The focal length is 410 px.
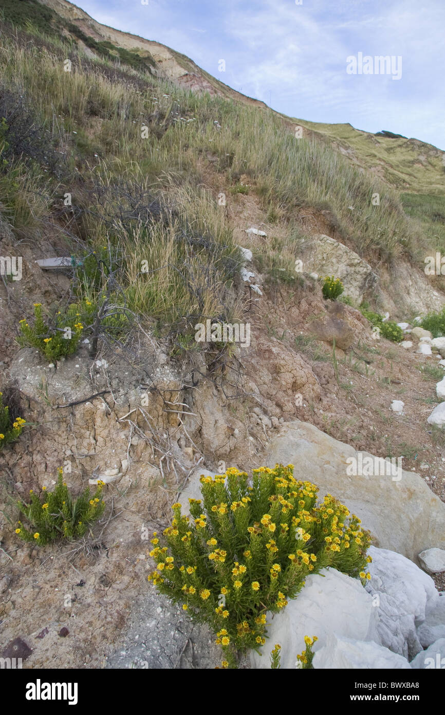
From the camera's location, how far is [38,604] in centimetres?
217

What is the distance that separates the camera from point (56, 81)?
645cm

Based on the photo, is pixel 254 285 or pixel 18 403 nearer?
pixel 18 403

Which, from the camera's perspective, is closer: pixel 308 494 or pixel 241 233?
pixel 308 494

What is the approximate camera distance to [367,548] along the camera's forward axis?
252 cm

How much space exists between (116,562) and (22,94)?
5425 mm

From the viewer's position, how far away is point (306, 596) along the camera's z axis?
2027 mm

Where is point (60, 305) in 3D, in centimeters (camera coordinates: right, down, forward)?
(-143, -46, 359)

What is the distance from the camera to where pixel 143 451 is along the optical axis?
3.02m

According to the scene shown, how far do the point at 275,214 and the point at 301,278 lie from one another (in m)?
1.73

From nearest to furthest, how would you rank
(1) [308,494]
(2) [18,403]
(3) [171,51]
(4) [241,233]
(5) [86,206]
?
1. (1) [308,494]
2. (2) [18,403]
3. (5) [86,206]
4. (4) [241,233]
5. (3) [171,51]

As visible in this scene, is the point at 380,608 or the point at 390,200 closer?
the point at 380,608

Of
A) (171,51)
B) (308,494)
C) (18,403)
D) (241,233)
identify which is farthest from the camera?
(171,51)

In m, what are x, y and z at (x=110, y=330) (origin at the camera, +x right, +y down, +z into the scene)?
(-0.89, -0.21, 3.22)

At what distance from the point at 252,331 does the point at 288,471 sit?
2.49 m

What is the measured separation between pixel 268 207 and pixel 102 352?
16.3 ft

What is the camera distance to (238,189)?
7023 millimetres

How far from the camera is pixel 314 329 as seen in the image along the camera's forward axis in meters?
5.47

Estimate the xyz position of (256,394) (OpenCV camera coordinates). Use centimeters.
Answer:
(34, 37, 398)

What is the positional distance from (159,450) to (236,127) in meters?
7.80

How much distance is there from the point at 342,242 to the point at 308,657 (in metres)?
7.31

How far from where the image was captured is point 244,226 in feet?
21.3

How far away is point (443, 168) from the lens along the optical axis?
2727 centimetres
